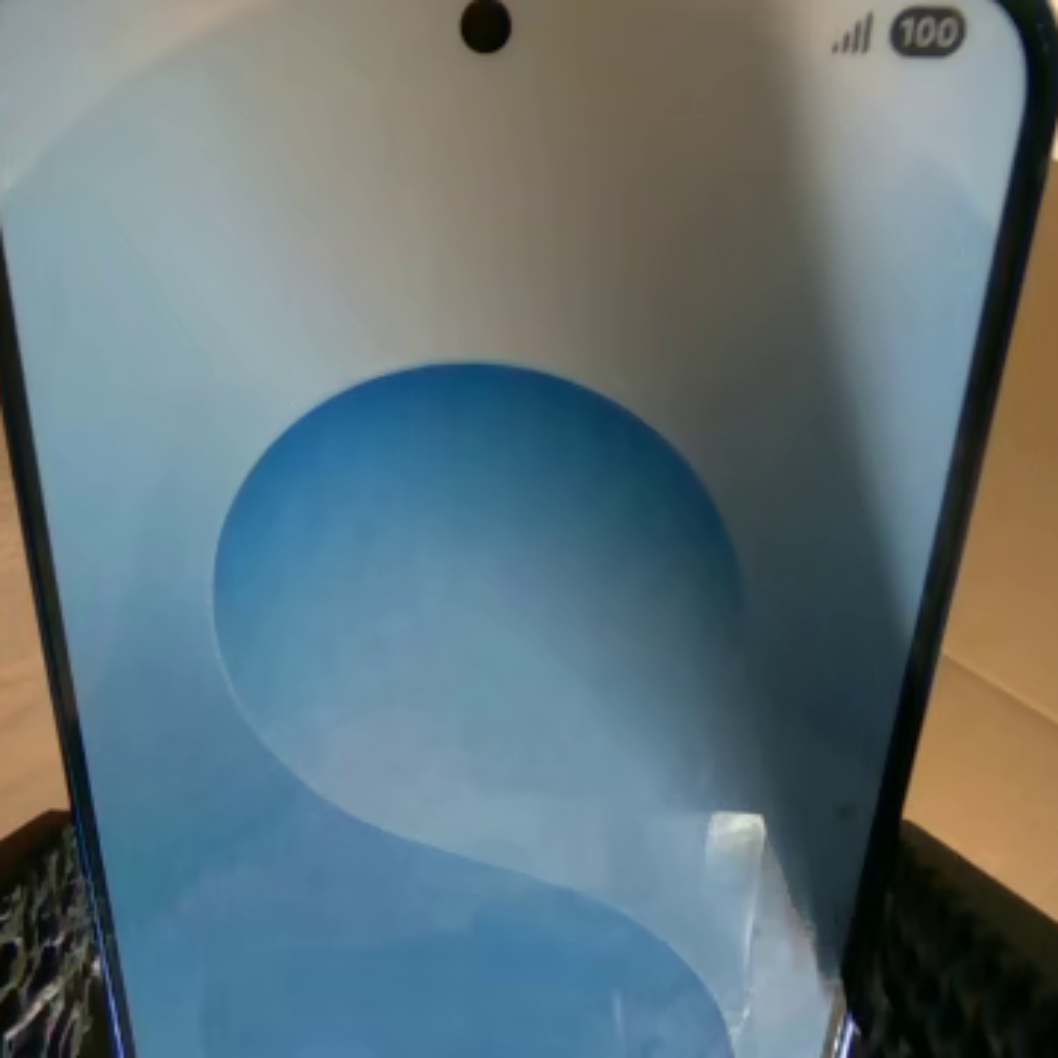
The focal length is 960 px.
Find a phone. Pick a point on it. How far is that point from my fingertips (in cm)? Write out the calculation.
Where the fingertips would meet: at (476, 868), depth ≈ 9.5 cm
Phone: at (501, 292), depth ≈ 6.8 cm
Forward = object depth - fingertip depth = 6.8 - 9.5 = -2.7 cm
Right of the fingertips ≈ 0.2 cm
Down from the fingertips ≈ -5.1 cm
Total distance = sqrt(forward^2 + right^2 + down^2) = sqrt((-2.7)^2 + 0.2^2 + (-5.1)^2) = 5.8 cm
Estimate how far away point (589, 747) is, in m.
0.081
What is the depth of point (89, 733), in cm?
8.2
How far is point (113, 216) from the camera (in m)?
0.067
